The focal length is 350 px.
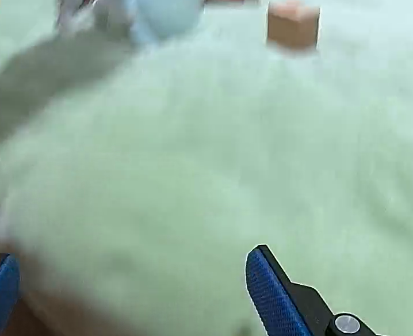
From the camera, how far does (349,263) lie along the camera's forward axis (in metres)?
0.165

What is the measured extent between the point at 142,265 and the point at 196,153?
0.256 feet

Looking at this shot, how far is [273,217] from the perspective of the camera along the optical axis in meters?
0.184

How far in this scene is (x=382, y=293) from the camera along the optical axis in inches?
6.03

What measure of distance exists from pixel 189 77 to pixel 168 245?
0.149 meters

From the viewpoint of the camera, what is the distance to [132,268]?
6.76 inches

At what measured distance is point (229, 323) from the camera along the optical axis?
15.1 cm

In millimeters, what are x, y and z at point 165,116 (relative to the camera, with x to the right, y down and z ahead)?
(-27, -35, 241)

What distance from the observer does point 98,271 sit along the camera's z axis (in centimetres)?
17.5

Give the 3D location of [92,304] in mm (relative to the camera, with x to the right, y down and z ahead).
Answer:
(-59, 75, 175)

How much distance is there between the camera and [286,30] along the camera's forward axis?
295 mm

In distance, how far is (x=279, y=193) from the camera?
7.67 inches

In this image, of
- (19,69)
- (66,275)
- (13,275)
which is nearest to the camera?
(13,275)

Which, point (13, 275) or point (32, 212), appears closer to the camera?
point (13, 275)

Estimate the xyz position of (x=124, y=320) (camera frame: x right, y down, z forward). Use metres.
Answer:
(-0.039, 0.078, 0.167)

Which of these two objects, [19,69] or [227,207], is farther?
[19,69]

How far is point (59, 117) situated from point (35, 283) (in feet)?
0.404

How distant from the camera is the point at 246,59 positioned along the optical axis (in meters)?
0.293

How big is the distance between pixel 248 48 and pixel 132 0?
116mm

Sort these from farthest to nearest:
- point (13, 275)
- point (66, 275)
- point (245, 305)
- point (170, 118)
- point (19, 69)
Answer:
1. point (19, 69)
2. point (170, 118)
3. point (66, 275)
4. point (245, 305)
5. point (13, 275)

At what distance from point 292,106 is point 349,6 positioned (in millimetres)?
255

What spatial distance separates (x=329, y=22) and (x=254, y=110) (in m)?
0.194
